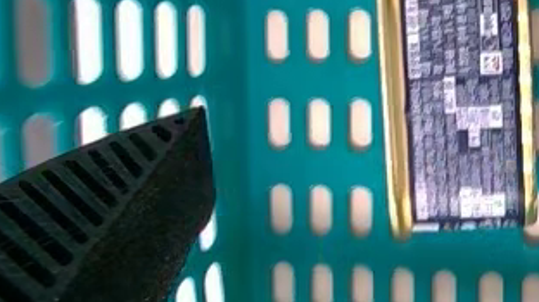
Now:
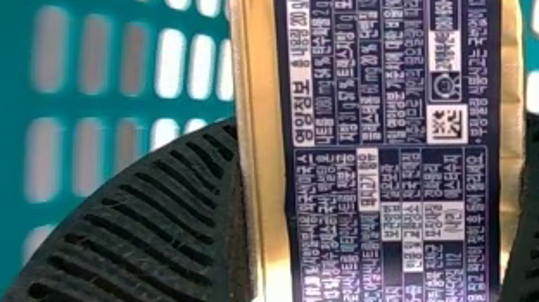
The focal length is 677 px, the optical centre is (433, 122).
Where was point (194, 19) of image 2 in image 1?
out of view
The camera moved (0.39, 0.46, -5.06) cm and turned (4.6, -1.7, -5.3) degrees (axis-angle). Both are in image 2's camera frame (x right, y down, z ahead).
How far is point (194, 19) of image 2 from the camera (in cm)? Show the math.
In image 1: out of view, so can't triangulate
Depth by eye ≈ 27.2 cm
